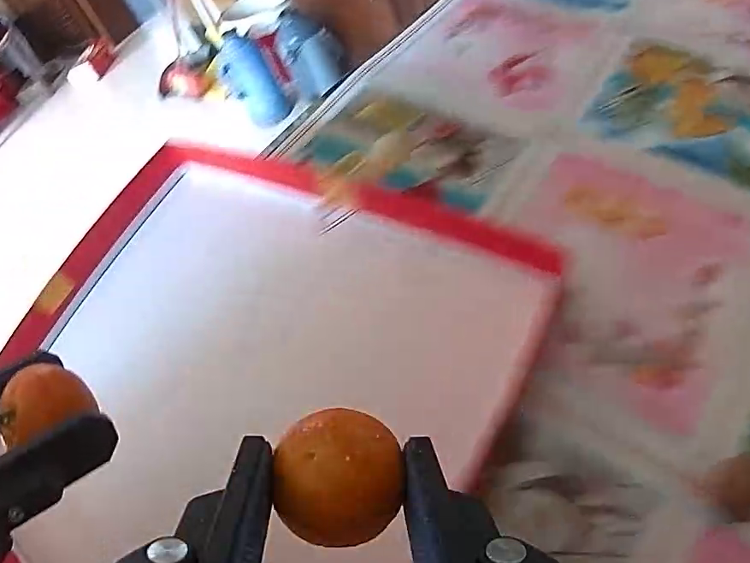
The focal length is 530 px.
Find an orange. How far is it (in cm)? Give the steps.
Position in the image: (339, 464)
Edge pixels: (338, 408), (338, 547)
Size in pixels = 547 - 408 = 139 px
True size ≈ 3.1 cm
Depth = focal length * true size / size in pixels = 530 * 3.1 / 139 = 11.8 cm
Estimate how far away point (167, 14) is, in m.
2.97
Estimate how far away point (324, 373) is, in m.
0.23
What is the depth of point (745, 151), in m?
0.22
